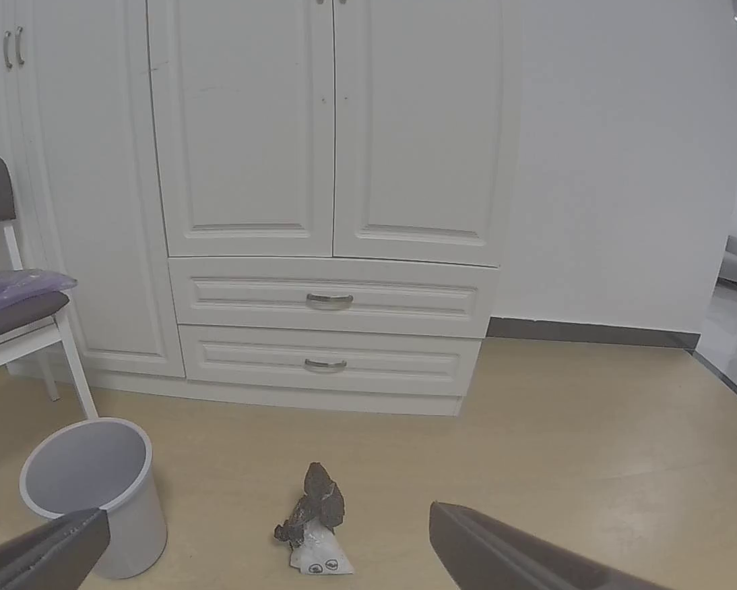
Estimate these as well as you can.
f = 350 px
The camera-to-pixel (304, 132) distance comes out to seventy centimetres.
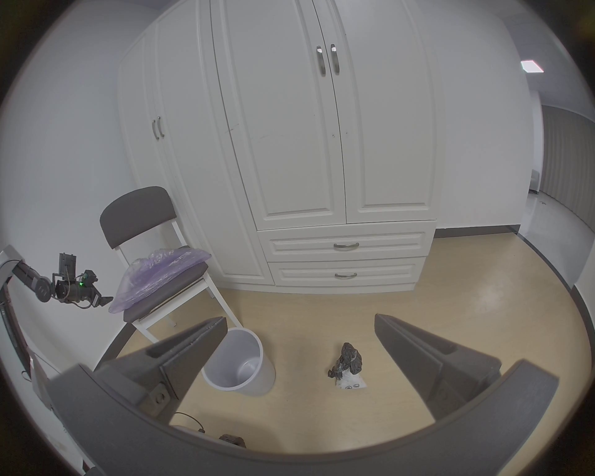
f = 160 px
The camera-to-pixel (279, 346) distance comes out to sixty-six centimetres.
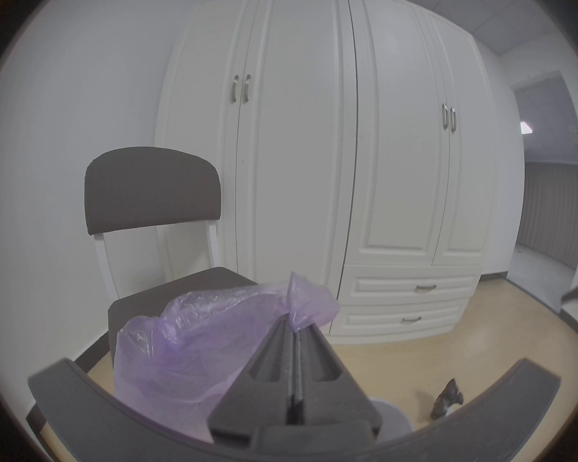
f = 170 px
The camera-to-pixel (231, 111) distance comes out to forty-nine centimetres.
